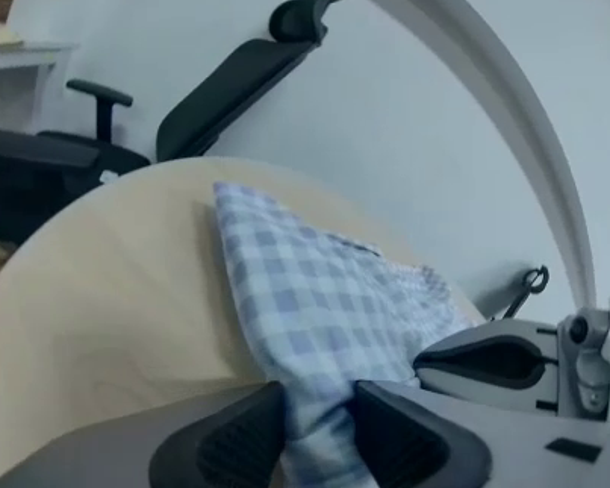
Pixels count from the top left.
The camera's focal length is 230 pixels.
Estimate depth: the spot at pixel (466, 132). (Unit: m) Format: JSON
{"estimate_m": 0.77}

Estimate depth: the spot at pixel (480, 229). (Unit: m) Format: JSON
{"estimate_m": 0.99}

Estimate depth: the spot at pixel (230, 75). (Unit: m) Format: JSON
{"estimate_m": 0.51}

Estimate depth: the spot at pixel (482, 182). (Unit: m) Format: JSON
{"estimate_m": 0.87}

Estimate depth: the spot at pixel (423, 91). (Unit: m) Format: JSON
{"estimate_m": 0.72}

Estimate depth: the spot at pixel (162, 384). (Unit: m) Format: JSON
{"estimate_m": 0.08}

Checking: how far is the spot at pixel (385, 96) from my camera right now, in m? Format: JSON
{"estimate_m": 0.73}

